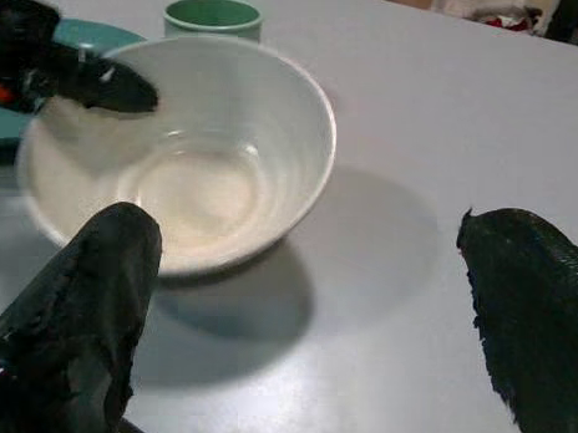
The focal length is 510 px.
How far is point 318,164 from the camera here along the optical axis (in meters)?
0.27

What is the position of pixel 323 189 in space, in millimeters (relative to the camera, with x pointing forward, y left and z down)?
(243, -16, -13)

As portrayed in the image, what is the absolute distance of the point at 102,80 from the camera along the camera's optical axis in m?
0.27

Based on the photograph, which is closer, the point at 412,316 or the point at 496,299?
the point at 496,299

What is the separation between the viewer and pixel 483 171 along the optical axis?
0.39m

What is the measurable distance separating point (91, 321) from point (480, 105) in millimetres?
478

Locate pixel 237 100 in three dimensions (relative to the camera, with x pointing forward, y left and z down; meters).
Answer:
(0.316, 0.033, -0.074)

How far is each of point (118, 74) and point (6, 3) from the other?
0.07m

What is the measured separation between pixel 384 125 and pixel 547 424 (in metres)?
0.38

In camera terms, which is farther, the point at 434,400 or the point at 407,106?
the point at 407,106

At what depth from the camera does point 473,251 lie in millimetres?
93

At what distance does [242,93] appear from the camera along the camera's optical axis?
31.3cm

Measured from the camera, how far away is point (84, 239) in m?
0.08

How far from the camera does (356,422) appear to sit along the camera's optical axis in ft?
0.75

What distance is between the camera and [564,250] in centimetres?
7.4

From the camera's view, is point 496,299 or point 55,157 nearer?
point 496,299

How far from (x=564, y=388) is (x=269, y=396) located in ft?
0.60

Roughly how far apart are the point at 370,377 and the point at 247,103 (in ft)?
0.58

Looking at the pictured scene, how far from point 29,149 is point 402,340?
0.21 metres

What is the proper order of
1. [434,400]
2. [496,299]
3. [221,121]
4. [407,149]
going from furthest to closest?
[407,149]
[221,121]
[434,400]
[496,299]

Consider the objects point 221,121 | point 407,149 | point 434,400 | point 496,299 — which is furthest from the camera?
point 407,149

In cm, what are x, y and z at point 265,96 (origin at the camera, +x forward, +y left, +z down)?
(30.7, 1.4, -7.4)

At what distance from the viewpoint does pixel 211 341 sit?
9.95 inches
